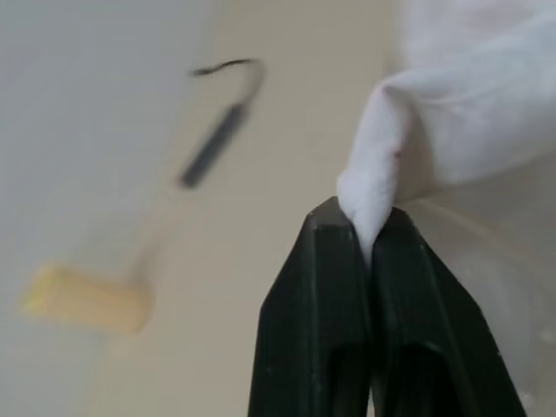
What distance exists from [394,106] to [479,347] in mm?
39

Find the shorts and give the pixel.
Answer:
[495,83]

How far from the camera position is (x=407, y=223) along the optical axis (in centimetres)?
7.2

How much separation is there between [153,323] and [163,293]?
0.03 metres

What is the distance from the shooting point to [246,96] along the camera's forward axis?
53.1cm

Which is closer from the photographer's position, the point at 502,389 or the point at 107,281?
the point at 502,389

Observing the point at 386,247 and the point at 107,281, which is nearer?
the point at 386,247

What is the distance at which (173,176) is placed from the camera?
602 mm

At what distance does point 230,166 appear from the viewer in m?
0.51

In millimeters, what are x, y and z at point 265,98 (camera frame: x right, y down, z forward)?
(-14, -120, 502)

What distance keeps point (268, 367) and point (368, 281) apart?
0.74 inches

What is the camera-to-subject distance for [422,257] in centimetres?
6.8

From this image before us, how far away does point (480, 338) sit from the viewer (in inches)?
2.48

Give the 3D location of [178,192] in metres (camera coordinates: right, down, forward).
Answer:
(-0.120, -0.021, 0.572)

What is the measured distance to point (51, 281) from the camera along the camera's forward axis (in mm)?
492

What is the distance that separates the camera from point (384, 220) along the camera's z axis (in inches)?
2.86
